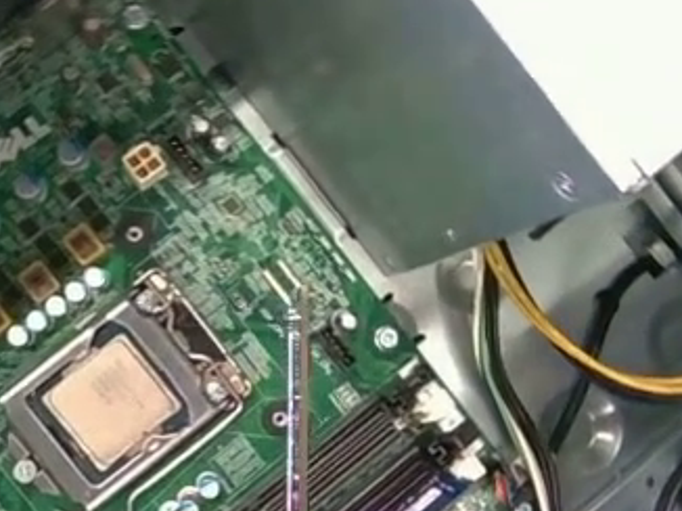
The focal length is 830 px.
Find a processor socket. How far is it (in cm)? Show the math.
Pixel: (118, 407)
Opposite edges: (35, 475), (210, 331)
Span in the image = √((210 − 35)² + (475 − 331)²) = 227 px
Real span ≈ 7.0 cm
Depth = focal length × real span / span in the image = 830 × 7.0 / 227 = 25.6 cm
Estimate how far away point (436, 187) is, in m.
0.20
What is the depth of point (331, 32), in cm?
18.6
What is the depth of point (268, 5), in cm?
20.7
